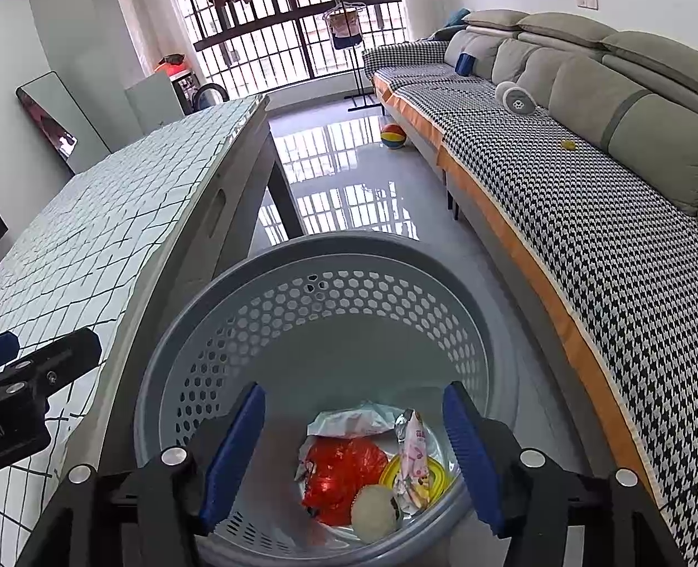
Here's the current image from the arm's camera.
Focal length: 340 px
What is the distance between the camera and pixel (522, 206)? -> 0.709 meters
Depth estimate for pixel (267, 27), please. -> 2.953 meters
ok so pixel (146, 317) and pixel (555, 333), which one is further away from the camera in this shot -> Pixel (555, 333)
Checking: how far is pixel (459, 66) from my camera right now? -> 1.813 meters
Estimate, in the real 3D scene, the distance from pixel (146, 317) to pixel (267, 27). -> 4.033 meters
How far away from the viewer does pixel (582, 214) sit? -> 0.637 meters
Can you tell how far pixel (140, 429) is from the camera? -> 0.190 meters
